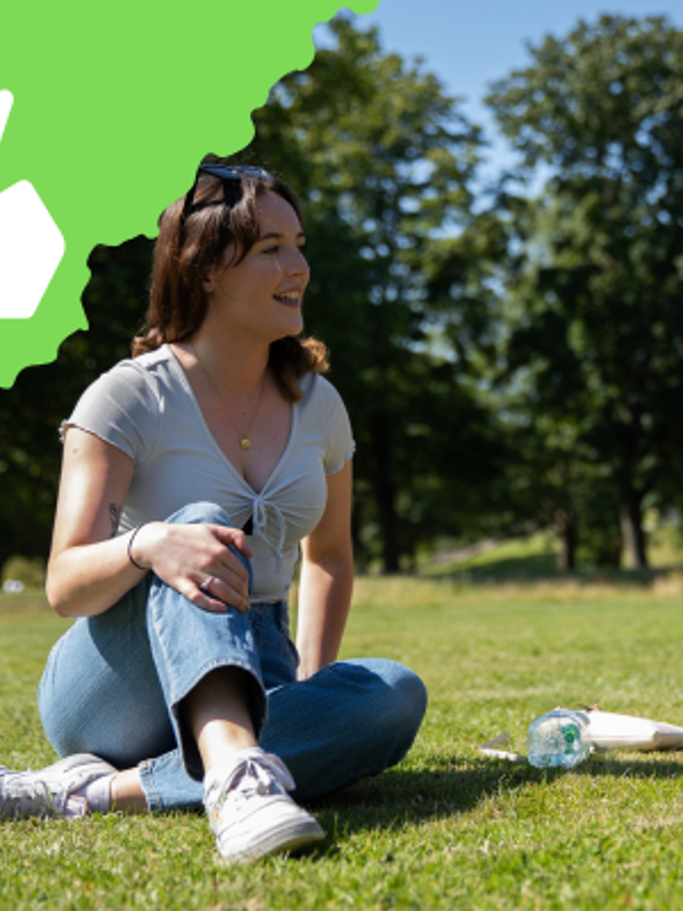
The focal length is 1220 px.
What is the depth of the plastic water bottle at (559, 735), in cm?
458.6
